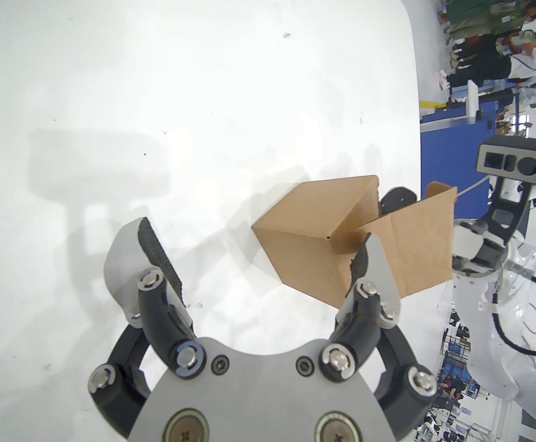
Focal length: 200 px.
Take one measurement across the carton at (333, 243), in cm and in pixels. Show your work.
True size ~ 14.0 cm
Endpoints: (264, 250), (452, 231)
Apparent size = sqrt((452 - 264)**2 + (250 - 231)**2) = 189 px
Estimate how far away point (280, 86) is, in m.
0.188
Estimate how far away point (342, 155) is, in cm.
26.4
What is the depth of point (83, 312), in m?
0.113
